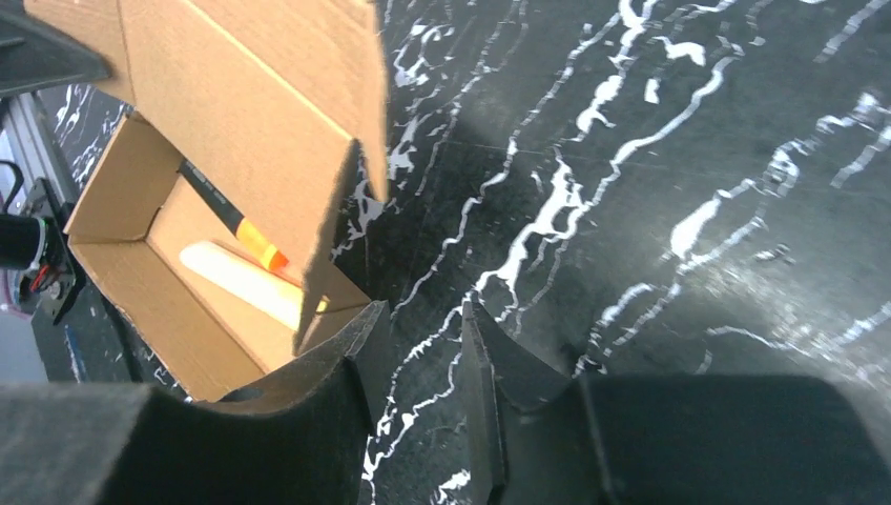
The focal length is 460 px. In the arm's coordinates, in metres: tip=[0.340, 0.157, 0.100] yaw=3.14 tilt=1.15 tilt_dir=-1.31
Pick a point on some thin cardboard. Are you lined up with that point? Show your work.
Thin cardboard: at (221, 344)
Spot straight below the gripper: (517, 323)
Gap right in the picture: about -0.191 m
Gap up in the picture: about -0.006 m
Picture right, in the arm's axes = (cos(yaw), sin(yaw)) = (cos(3.14), sin(3.14)) = (-1.000, 0.002)
Picture up, in the arm's axes = (-sin(yaw), cos(yaw)) = (-0.002, -1.000)
Move = gap right * picture right + gap up * picture up = -0.191 * (-1.000, 0.002) + (-0.006) * (-0.002, -1.000) = (0.191, 0.006) m
Goal = tip + move = (0.340, 0.157) + (0.191, 0.006) = (0.531, 0.163) m
Distance to move = sqrt(0.191^2 + 0.006^2) = 0.191 m
Lined up (within 0.02 m)? 0.191 >= 0.02, so no
